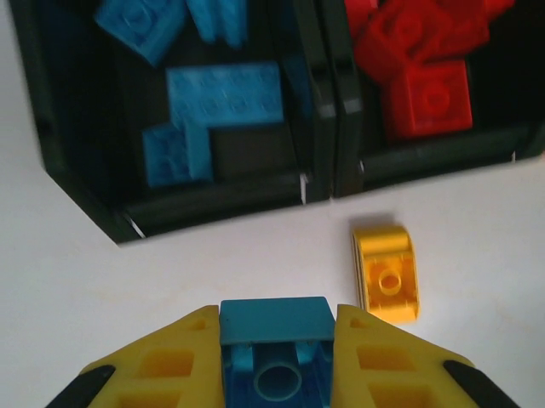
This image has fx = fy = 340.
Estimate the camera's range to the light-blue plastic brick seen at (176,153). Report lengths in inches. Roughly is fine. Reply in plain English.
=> Roughly 7 inches from the viewpoint.
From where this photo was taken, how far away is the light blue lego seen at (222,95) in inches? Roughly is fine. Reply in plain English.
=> Approximately 7 inches.
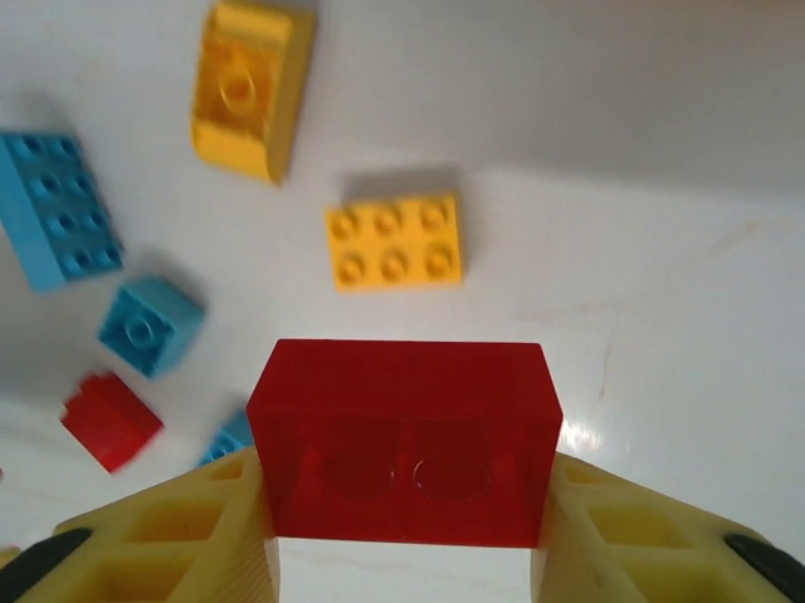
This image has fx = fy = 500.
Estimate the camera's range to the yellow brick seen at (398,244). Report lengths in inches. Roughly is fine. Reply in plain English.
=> Roughly 7 inches from the viewpoint.
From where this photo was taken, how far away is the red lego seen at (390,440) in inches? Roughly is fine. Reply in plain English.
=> Approximately 3 inches.
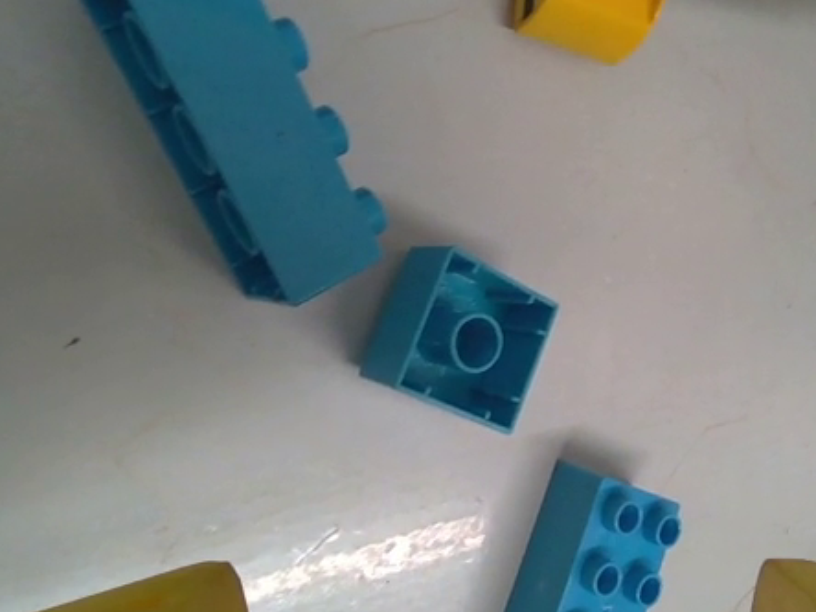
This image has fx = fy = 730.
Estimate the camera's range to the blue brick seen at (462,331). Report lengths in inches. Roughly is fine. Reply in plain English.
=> Roughly 6 inches from the viewpoint.
